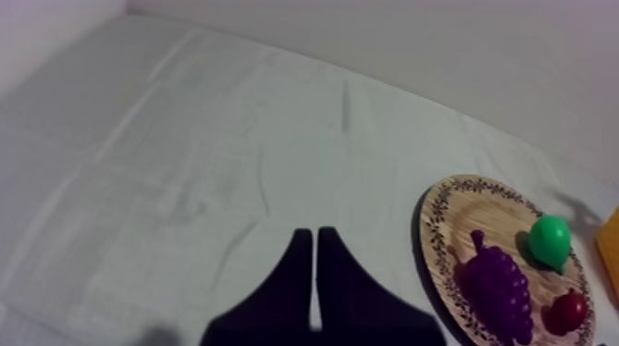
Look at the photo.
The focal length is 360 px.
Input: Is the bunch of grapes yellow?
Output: No, the bunch of grapes is purple.
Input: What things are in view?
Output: Round patterned plate, purple grapes, green item, red item, part of a yellow object, dark gripper
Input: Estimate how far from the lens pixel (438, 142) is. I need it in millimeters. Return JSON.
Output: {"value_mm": 562}
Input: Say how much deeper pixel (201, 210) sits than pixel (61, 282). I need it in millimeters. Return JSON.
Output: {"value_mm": 95}
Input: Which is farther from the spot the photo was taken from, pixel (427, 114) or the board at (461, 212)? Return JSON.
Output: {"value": "pixel (427, 114)"}
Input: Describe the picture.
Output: A dark gripper is over a pale, creased surface, with a round leaf-bordered plate of toy-like purple grapes, a green item and a red item to the right, beside part of a yellow object.
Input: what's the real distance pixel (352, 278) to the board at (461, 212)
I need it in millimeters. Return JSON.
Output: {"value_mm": 397}
